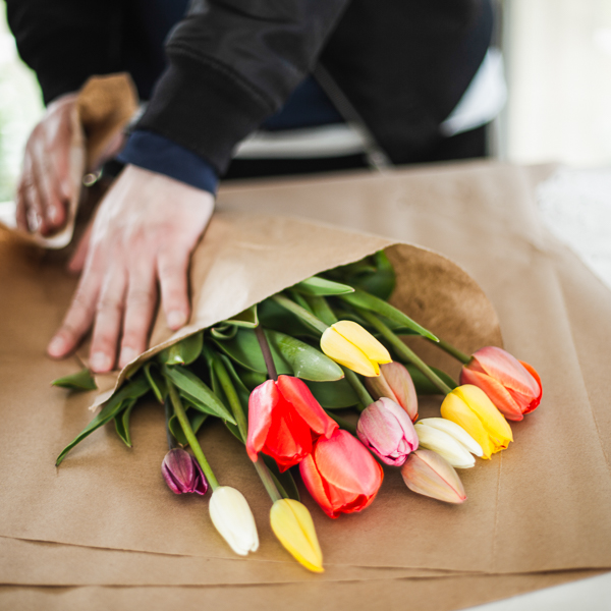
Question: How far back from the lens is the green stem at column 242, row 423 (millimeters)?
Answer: It's roughly 495 mm from the lens.

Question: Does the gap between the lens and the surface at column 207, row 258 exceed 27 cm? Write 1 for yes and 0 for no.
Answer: 1

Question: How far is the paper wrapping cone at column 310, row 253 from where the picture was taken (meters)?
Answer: Close to 0.562 m.

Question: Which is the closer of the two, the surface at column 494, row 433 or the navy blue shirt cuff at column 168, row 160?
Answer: Should be the surface at column 494, row 433.

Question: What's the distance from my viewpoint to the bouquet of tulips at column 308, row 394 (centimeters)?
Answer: Maybe 45.4 cm.

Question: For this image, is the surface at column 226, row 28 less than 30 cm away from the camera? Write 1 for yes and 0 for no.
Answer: 0

